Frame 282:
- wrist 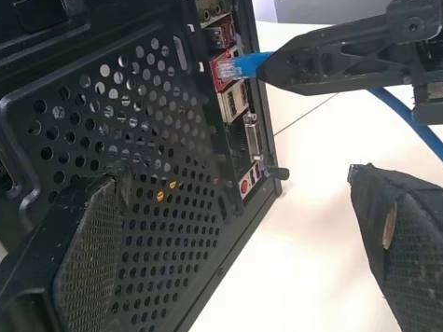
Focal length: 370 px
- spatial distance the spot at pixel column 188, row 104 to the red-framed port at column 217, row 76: 1.2 inches
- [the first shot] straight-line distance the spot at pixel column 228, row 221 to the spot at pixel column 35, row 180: 5.4 inches
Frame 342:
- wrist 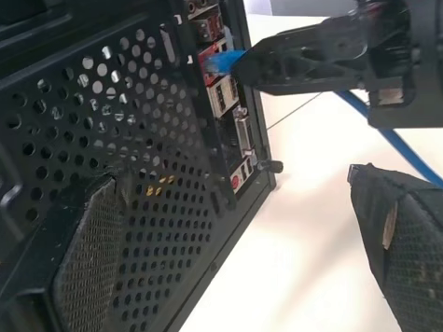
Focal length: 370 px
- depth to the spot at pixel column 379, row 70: 5.2 inches
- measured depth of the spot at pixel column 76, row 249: 2.6 inches
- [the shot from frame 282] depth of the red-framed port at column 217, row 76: 8.3 inches
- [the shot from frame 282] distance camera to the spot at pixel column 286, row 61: 6.4 inches
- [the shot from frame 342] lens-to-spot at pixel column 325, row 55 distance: 5.7 inches
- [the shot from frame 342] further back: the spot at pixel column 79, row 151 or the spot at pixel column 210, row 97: the spot at pixel column 210, row 97
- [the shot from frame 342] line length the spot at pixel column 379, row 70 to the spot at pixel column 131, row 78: 4.0 inches
